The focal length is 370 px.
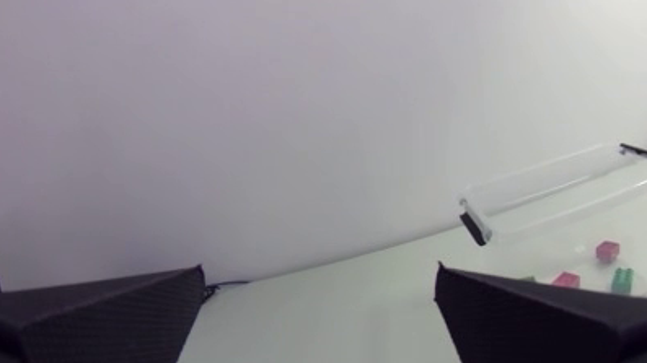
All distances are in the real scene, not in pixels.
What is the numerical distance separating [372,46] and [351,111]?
0.481 ft

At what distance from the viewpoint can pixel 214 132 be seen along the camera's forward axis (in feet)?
2.592

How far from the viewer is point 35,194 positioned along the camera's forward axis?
0.856 metres

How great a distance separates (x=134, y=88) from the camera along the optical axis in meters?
0.772

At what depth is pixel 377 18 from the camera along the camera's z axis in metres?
0.719

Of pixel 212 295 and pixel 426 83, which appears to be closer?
pixel 426 83

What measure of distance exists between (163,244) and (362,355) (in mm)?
601

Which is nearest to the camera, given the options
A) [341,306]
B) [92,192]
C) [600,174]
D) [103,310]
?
[103,310]

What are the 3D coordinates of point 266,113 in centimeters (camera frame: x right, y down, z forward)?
(-12.2, -14.7, 77.6)

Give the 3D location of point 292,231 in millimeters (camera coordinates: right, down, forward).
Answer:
(-71, 116, 838)

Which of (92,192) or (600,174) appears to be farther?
(92,192)

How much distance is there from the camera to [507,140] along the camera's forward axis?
766 millimetres

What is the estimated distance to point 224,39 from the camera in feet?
2.429

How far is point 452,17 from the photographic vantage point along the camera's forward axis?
2.326 feet

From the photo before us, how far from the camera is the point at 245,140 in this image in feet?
2.599

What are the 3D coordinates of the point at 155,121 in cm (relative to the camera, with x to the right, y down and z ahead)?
(-38.9, -14.0, 78.8)

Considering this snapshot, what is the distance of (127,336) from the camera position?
0.060 meters

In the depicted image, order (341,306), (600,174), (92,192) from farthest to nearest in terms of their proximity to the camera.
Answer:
(92,192), (341,306), (600,174)

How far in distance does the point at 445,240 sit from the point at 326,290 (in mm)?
277

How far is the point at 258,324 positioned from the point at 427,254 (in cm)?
36.2

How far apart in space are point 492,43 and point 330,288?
635 millimetres

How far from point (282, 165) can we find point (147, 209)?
0.365 metres

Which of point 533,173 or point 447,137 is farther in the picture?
point 447,137
